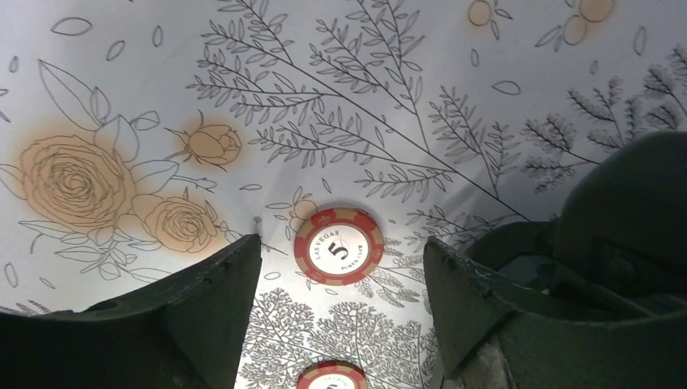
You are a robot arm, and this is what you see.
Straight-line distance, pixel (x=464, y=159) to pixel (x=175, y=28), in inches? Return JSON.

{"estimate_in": 4.6}

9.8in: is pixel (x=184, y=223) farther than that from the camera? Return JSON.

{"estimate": false}

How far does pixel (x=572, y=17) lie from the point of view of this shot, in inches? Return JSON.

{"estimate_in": 4.9}

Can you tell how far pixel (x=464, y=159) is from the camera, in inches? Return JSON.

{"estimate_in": 5.7}

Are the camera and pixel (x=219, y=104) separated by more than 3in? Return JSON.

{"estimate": true}

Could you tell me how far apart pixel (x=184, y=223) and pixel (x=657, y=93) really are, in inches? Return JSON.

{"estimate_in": 7.9}

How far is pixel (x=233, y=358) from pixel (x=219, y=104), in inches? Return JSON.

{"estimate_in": 3.5}

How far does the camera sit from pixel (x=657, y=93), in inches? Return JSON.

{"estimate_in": 5.5}

